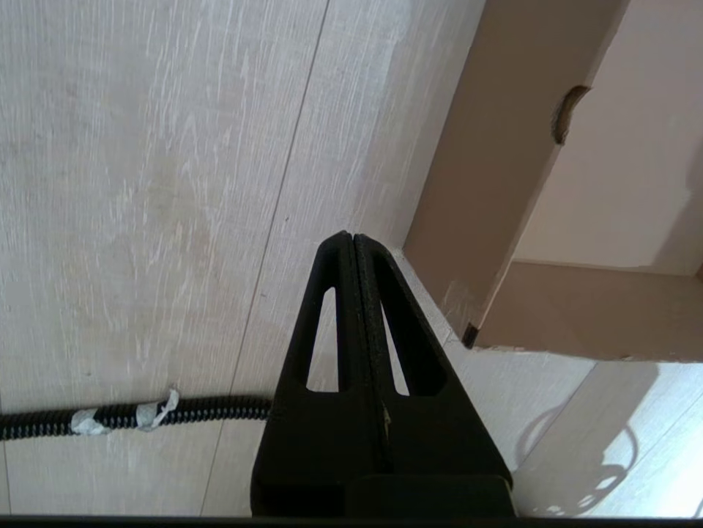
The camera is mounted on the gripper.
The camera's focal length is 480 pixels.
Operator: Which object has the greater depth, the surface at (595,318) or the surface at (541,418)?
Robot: the surface at (541,418)
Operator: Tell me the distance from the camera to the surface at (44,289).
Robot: 0.366 metres
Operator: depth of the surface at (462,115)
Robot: 0.346 metres
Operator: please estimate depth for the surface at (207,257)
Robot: 0.394 metres
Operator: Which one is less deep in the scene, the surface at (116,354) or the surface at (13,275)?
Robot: the surface at (13,275)
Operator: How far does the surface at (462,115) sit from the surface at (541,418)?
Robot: 0.395 metres
